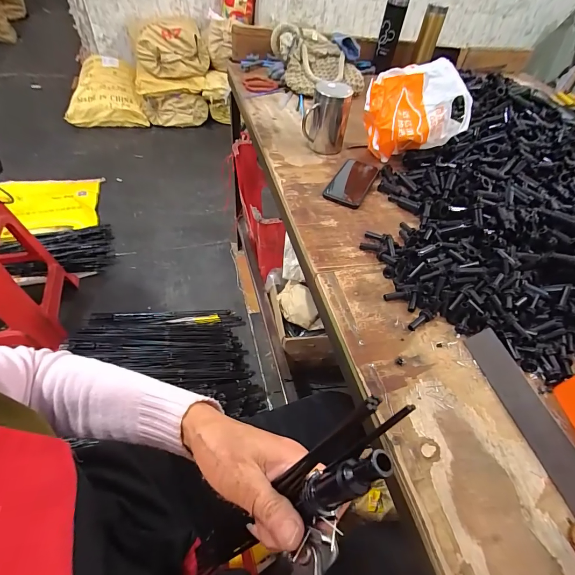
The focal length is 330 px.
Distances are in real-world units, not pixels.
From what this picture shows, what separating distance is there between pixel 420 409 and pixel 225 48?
2209 mm

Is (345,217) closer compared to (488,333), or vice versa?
(488,333)

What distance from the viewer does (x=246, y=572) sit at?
1.232 feet

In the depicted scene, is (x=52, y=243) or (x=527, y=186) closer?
(x=527, y=186)

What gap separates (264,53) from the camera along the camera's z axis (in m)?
1.013

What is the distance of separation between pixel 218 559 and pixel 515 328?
18.07 inches

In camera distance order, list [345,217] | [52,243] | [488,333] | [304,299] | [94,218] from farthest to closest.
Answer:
[94,218] > [52,243] > [304,299] > [345,217] > [488,333]

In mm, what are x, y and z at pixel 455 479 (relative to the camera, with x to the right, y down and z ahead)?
(178, 204, 327)

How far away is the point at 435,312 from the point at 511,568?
291 mm

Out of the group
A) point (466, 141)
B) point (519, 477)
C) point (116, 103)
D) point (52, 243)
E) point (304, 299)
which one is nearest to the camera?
point (519, 477)

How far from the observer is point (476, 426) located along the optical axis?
365 mm

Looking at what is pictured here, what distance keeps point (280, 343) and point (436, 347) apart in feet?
2.236

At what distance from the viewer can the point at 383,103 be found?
64.4 cm

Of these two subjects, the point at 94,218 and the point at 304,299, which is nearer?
the point at 304,299

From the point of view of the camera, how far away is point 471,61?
1181mm

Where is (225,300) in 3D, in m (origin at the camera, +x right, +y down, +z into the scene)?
(-0.270, 0.065, 1.430)

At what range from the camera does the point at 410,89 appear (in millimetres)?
643

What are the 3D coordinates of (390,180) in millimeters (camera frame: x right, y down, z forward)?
(210, -214, 671)

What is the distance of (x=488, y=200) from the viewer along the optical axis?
22.72 inches

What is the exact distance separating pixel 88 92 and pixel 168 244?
1.266m

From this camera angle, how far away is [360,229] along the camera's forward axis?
0.580 metres

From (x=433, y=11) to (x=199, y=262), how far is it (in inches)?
46.86

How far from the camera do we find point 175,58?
1926 mm
